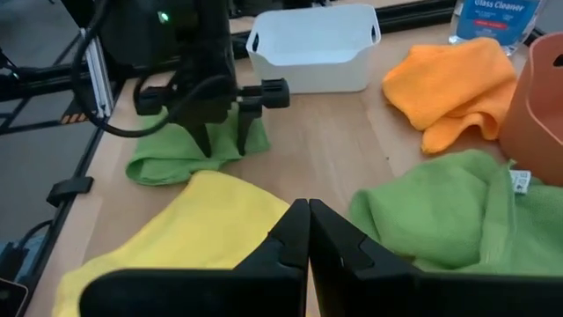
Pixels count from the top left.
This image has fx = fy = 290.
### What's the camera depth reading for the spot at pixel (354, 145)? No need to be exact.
About 0.38 metres from the camera.

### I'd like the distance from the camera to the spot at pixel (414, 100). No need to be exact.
Roughly 0.37 metres.

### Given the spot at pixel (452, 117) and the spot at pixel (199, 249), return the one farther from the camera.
The spot at pixel (452, 117) is the more distant one.

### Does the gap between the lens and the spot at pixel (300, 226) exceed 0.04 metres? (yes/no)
Yes

